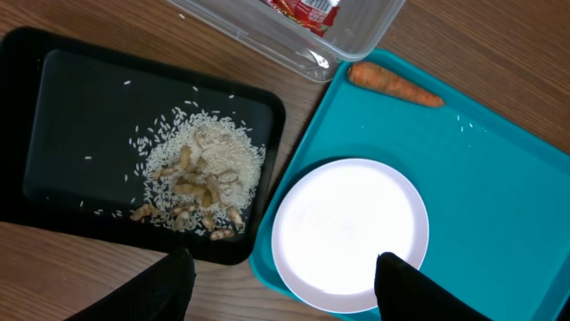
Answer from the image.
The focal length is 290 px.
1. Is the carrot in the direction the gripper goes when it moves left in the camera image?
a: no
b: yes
a: no
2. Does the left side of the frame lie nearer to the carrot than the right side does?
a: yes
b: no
b: no
